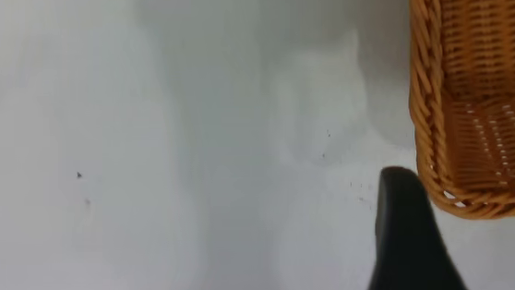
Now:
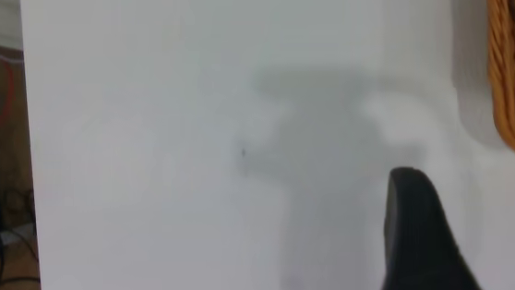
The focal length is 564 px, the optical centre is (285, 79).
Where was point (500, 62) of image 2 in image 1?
[427, 90]
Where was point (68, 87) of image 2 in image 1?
out of view
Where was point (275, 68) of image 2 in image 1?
[109, 64]
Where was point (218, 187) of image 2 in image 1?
[52, 227]
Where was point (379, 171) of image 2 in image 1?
[268, 185]
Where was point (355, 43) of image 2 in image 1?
[223, 21]
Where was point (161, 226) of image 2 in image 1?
out of view
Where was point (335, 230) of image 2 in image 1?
[217, 259]
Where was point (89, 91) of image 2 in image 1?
out of view
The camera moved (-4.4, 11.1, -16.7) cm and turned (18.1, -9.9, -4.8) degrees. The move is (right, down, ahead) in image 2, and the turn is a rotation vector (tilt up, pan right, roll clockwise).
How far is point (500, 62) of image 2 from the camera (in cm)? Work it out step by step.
Match in image 1: (427, 90)
Lens distortion: small
With the camera's turn undone = (427, 90) rotated by (-18.1, 9.9, 4.8) degrees = (541, 301)
Parallax in y = 301 − 62 = 239 px
Pixels from centre = 301 − 79 = 222 px
Depth = (focal length × move down − pixels from centre × move ahead) / parallax = (564 × 11.1 − 222 × (-16.7)) / 239 = (6260.4 − (-3707.4)) / 239 = 9967.8 / 239 = 41.7 cm
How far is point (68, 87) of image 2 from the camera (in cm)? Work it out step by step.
Match in image 1: out of view, so can't triangulate
Depth by eye ≈ 55.9 cm
